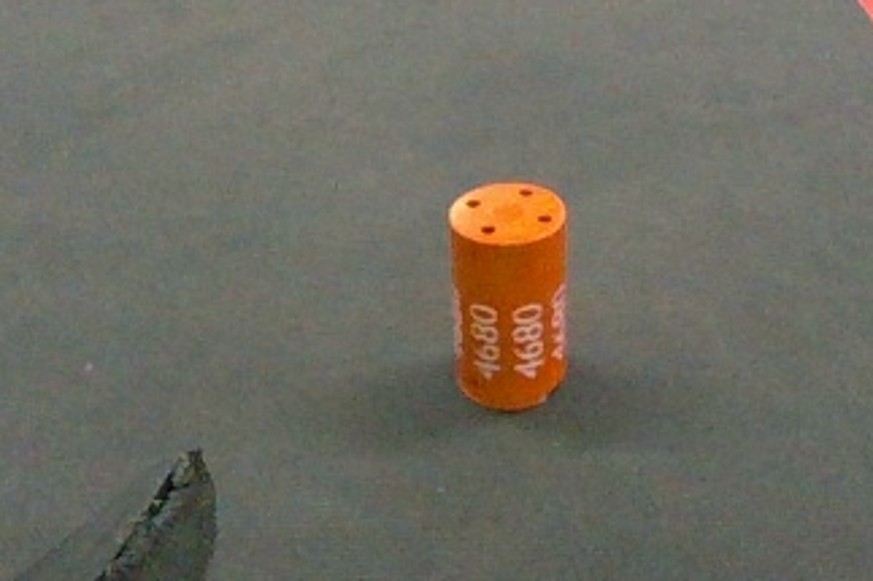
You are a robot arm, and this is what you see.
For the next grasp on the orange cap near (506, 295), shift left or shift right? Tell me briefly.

Left.

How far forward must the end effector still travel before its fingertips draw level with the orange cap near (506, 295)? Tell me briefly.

25.2 cm from the fingertips.

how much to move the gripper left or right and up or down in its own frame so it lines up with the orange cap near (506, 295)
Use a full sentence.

Move the gripper 3.1 cm to the left and 16.4 cm down.

